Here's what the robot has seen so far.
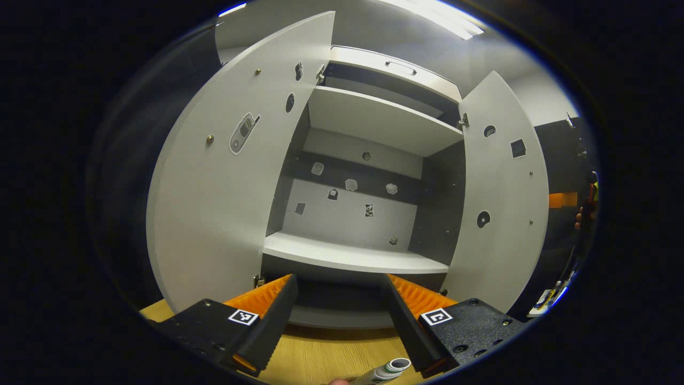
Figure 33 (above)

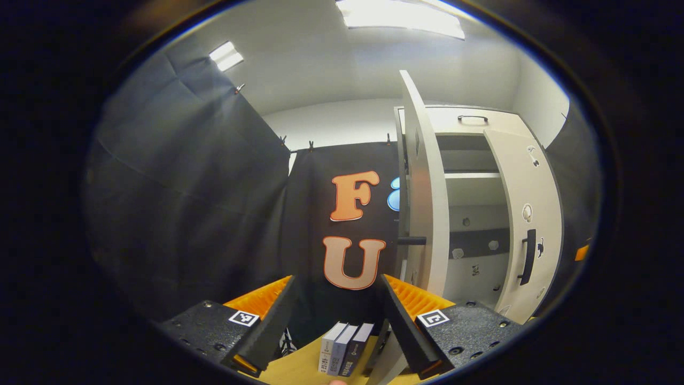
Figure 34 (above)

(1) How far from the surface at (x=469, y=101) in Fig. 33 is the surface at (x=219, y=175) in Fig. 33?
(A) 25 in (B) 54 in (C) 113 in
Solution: (A)
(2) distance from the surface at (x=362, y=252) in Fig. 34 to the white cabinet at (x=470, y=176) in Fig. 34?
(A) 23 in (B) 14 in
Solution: (A)
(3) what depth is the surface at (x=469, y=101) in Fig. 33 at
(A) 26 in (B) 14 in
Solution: (B)
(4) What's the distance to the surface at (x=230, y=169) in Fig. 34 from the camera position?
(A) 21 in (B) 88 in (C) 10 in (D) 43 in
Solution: (A)
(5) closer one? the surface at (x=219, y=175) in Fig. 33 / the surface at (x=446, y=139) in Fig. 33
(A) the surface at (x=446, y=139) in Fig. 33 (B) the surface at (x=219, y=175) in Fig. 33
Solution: (B)
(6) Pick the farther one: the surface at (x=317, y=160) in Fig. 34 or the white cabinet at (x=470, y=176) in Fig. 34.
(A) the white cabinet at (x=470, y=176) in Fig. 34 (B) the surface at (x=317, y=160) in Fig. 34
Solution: (B)
